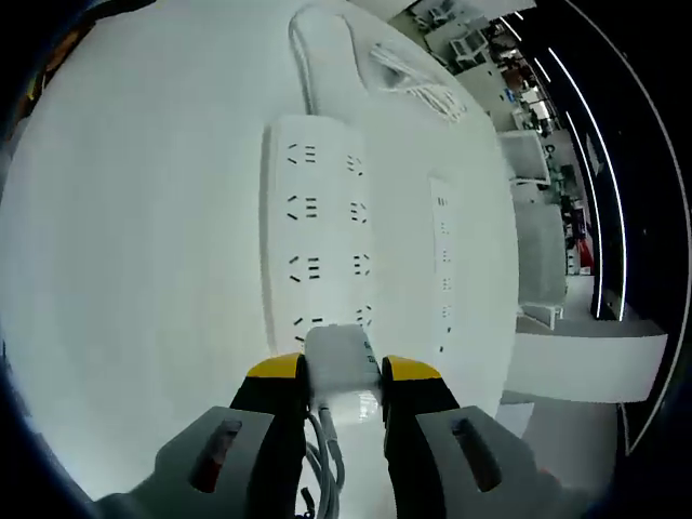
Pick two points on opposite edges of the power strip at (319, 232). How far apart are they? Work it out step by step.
Real size ~ 9.7 cm
Endpoints: (261, 235), (371, 231)
Size in the image = sqrt((371 - 261)**2 + (235 - 231)**2) = 110 px
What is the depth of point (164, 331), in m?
0.126
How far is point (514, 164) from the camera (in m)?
1.233
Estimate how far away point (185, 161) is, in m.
0.137
